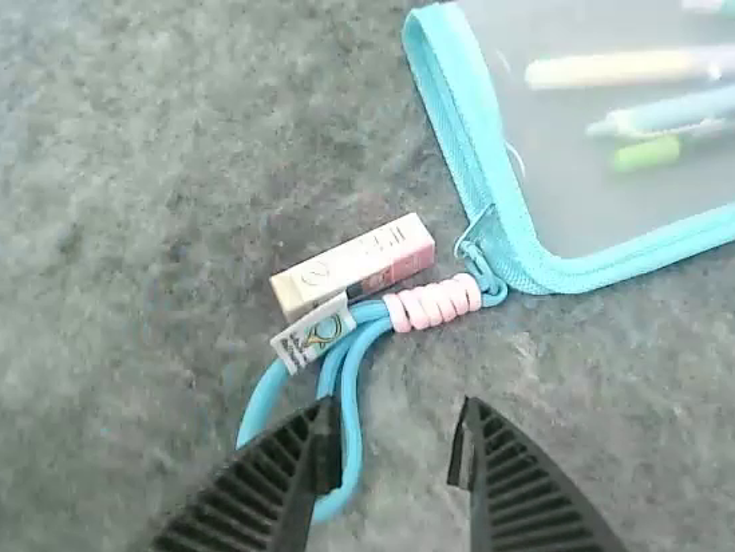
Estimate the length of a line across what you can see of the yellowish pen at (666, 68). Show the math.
True span ≈ 1.5 cm
Edges: (665, 48), (667, 81)
Span in pixels = √((667 − 665)² + (81 − 48)²) = 33 px
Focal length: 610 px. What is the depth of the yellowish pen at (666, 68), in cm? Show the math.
Depth = focal length × true span / span in pixels = 610 × 1.5 / 33 = 27.7 cm
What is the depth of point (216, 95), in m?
0.251
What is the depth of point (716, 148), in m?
0.247
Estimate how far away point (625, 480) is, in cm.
21.9
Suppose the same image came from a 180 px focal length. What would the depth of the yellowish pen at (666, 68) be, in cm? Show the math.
Depth = focal length × true span / span in pixels = 180 × 1.5 / 33 = 8.2 cm
